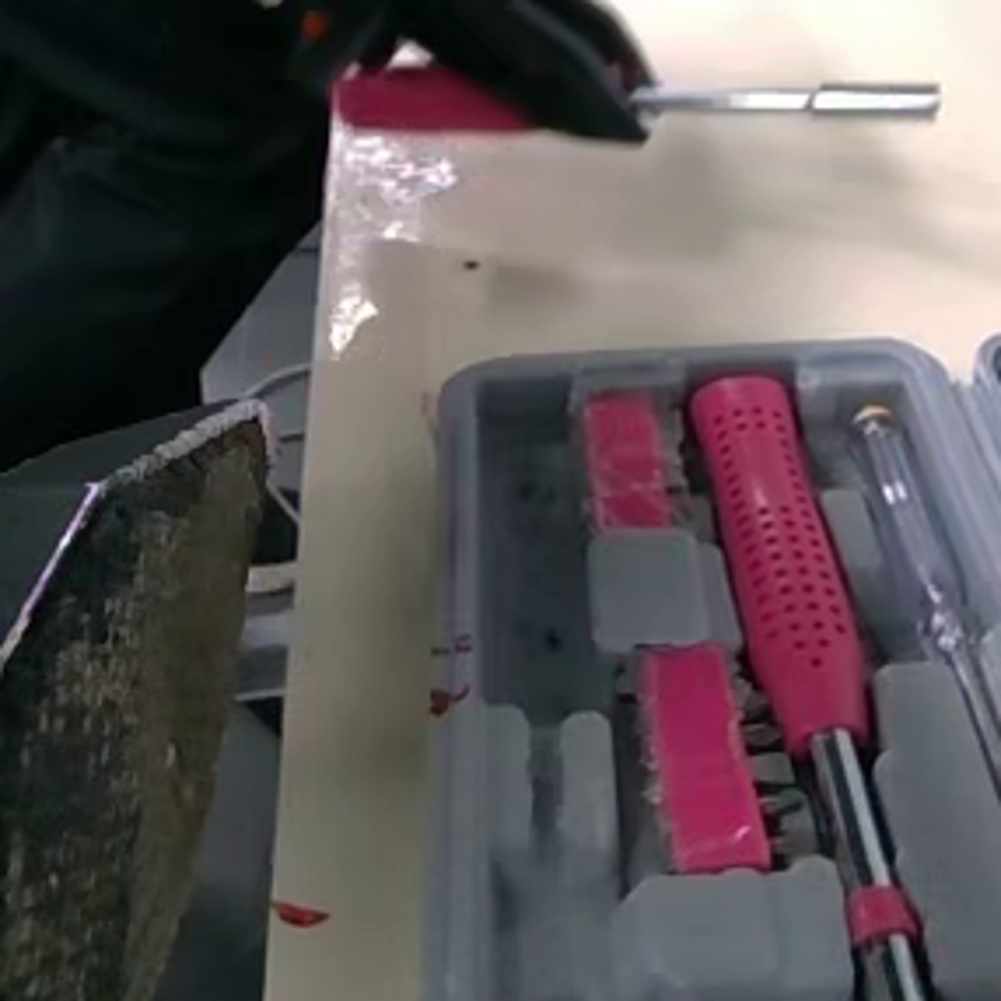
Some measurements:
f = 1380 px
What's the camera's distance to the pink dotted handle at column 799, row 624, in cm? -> That's 26.3 centimetres.
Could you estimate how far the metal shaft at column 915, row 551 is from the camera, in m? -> 0.284 metres.
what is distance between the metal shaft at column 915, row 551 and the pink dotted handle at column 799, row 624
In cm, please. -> approx 3.6 centimetres
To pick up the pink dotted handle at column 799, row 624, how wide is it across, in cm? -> Approximately 2.1 centimetres.
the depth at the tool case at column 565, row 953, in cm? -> 22.1 centimetres or so.
